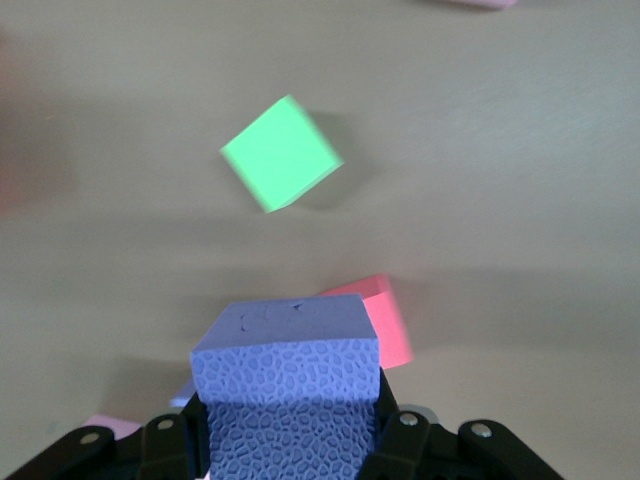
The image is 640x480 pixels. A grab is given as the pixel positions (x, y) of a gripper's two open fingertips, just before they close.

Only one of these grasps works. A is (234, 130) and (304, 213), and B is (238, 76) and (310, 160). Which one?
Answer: A

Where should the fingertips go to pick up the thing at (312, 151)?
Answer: [[247, 188], [329, 123]]

